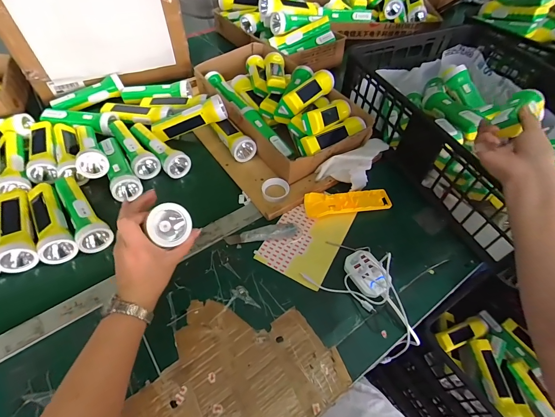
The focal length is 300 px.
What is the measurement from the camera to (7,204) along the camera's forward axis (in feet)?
1.790

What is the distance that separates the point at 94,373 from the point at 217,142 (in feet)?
1.645

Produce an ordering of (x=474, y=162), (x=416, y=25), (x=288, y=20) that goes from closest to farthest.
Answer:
(x=474, y=162) < (x=288, y=20) < (x=416, y=25)

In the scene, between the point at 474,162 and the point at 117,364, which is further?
the point at 474,162

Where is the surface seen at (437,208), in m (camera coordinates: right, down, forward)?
(0.310, 0.000, 0.577)

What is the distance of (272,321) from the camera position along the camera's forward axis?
1.471 feet

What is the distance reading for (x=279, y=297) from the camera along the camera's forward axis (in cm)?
47.1

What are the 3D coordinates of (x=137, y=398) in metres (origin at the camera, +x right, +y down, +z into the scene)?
(-0.179, 0.243, 0.382)

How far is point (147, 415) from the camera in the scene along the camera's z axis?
37.5 centimetres

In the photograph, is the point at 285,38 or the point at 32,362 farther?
the point at 285,38

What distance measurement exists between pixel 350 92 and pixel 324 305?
52.3 centimetres

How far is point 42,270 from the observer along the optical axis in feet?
1.735

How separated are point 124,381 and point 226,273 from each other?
0.206 meters

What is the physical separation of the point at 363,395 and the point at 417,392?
1.586 ft

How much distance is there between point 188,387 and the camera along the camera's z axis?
394 mm

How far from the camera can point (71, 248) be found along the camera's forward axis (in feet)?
1.632

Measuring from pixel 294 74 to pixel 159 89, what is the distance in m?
0.337

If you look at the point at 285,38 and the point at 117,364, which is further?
the point at 285,38

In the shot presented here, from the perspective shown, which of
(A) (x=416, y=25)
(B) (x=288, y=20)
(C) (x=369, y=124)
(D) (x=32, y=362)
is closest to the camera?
(D) (x=32, y=362)

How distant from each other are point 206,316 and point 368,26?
98.5 centimetres

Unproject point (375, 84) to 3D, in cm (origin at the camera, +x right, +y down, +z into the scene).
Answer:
(21.0, -26.5, 64.1)

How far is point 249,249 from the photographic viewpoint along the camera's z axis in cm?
51.9

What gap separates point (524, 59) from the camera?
752 mm
